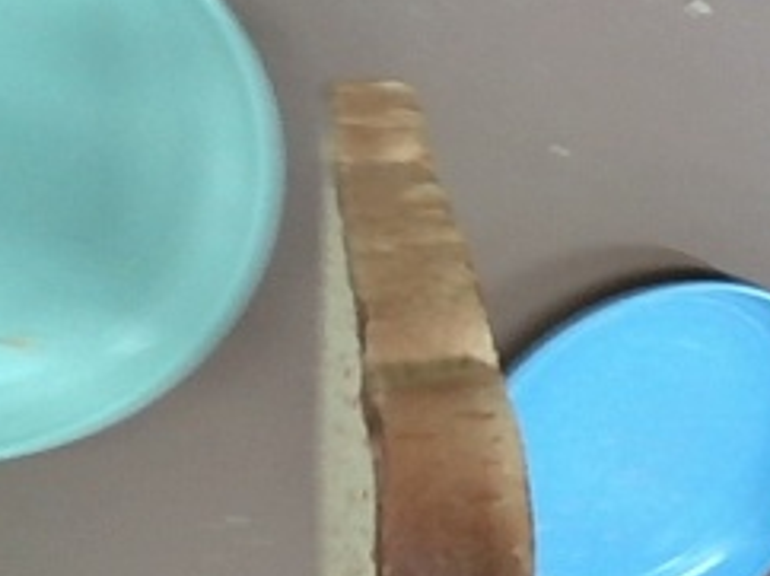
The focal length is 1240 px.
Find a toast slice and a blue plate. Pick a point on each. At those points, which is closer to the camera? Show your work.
Toast slice: pixel (431, 428), depth ≈ 13.7 cm
Blue plate: pixel (682, 459), depth ≈ 57.5 cm
Depths: 13.7 < 57.5
Closer to the camera: toast slice
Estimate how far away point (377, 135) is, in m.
0.197
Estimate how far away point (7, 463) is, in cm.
45.1
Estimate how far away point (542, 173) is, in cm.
48.4
